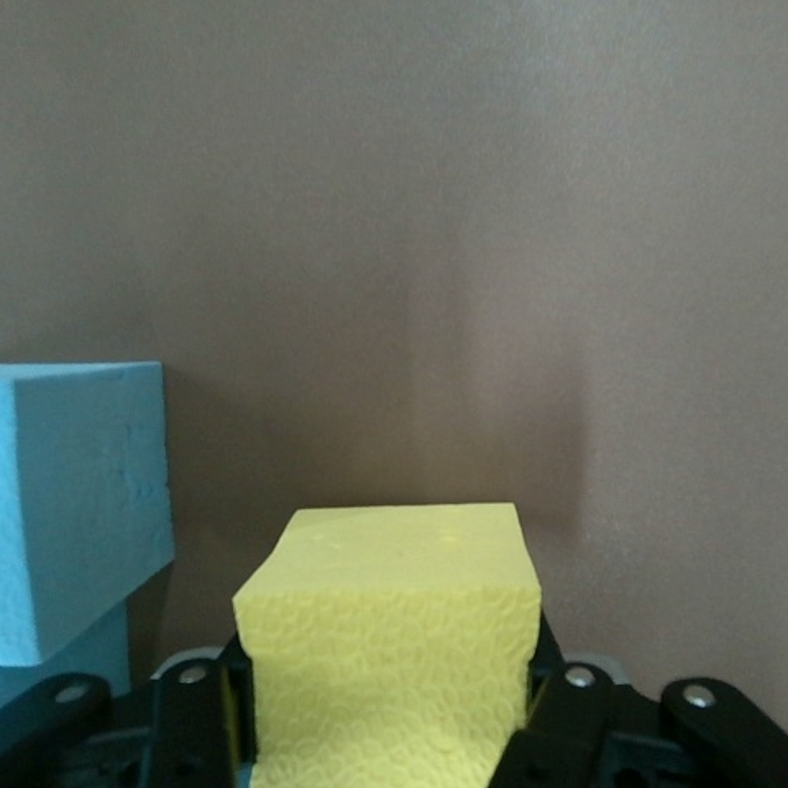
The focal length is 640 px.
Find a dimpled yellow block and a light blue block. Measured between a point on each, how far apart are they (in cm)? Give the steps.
Dimpled yellow block: at (388, 619), depth ≈ 12.3 cm
Light blue block: at (40, 501), depth ≈ 13.1 cm
Offset across the image ≈ 7.6 cm
Depth offset = 13.1 - 12.3 = 0.8 cm
Straight-line distance = √(offset across the image² + depth offset²) = √(7.6² + 0.8²) = 7.6 cm
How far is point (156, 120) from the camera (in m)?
0.174
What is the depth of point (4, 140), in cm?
17.7
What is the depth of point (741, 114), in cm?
16.8
